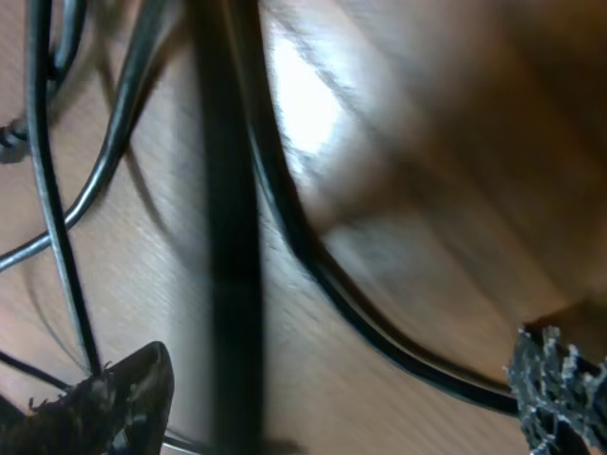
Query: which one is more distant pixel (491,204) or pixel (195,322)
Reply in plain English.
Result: Between pixel (491,204) and pixel (195,322), the one lying at greater depth is pixel (195,322).
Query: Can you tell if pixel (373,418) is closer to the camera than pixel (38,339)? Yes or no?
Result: yes
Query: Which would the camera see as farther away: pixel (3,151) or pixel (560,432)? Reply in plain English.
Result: Of pixel (3,151) and pixel (560,432), the camera is farther from pixel (3,151).
